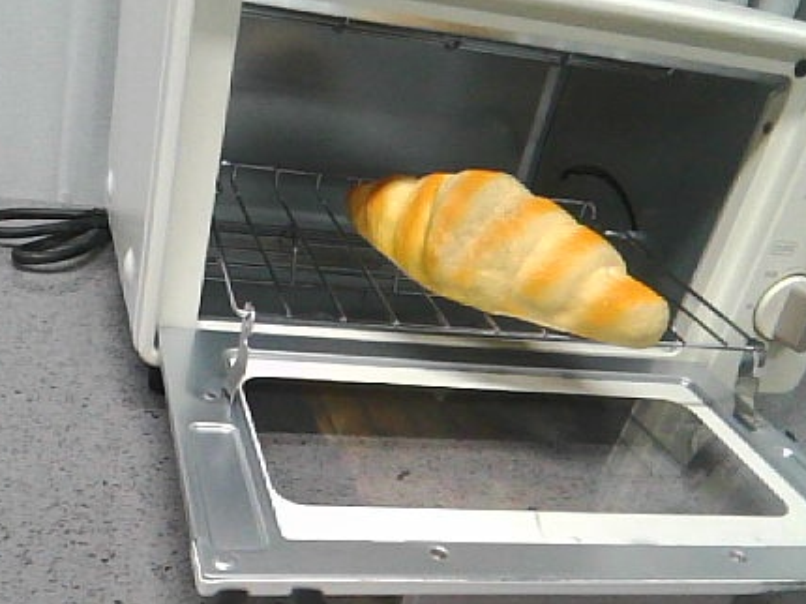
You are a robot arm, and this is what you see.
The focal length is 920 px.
**Check the length of the golden-brown bread.
(A) 6 inches
(B) 3 inches**
A

**i need the depth for the golden-brown bread
(A) 22 inches
(B) 15 inches**
B

**Before the grasp: does the golden-brown bread fit within a 0.9 inches grip aperture?
(A) No
(B) Yes**
A

